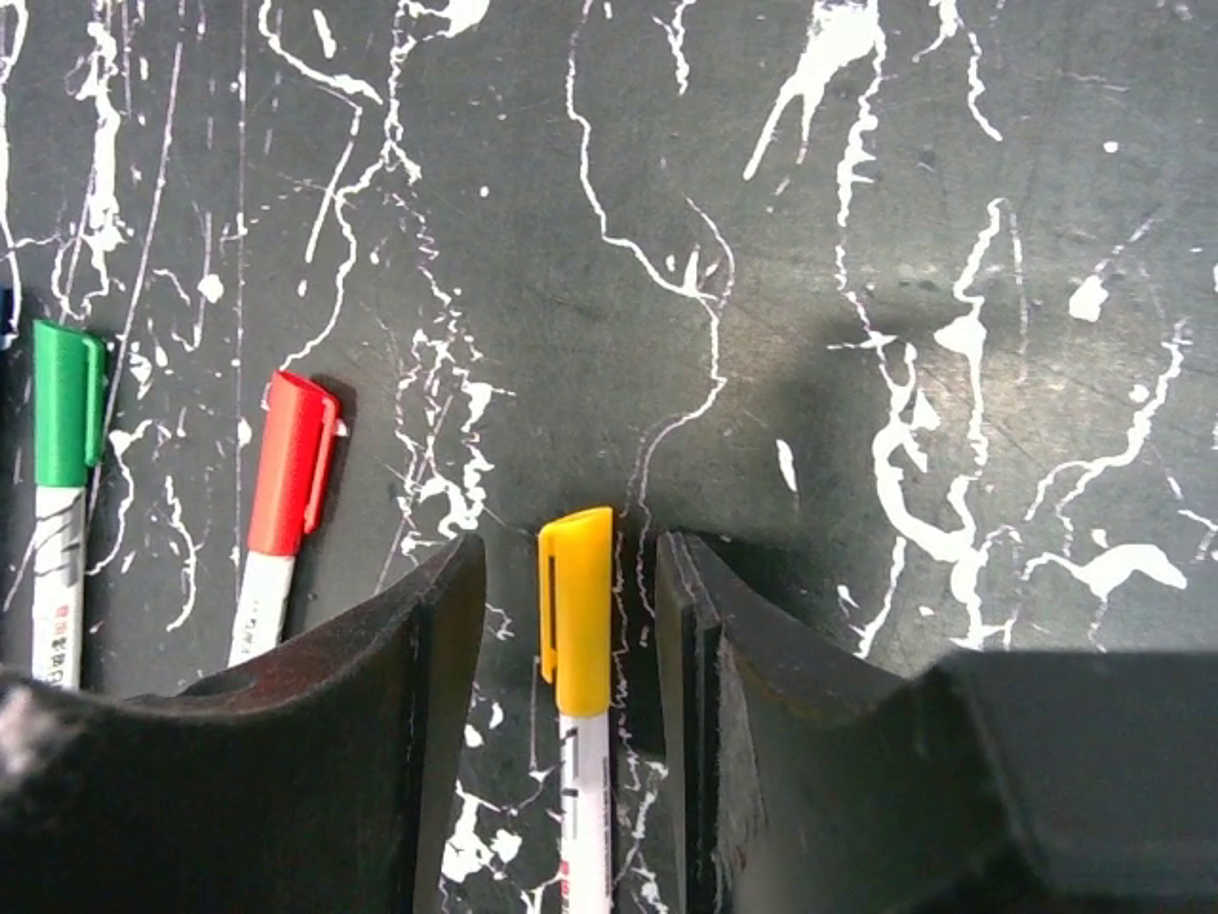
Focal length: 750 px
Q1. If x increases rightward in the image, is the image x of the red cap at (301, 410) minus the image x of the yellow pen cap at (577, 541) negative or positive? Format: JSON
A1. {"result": "negative"}

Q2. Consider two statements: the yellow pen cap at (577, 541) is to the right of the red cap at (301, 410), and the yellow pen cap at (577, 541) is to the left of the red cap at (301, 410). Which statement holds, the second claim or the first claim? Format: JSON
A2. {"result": "the first claim"}

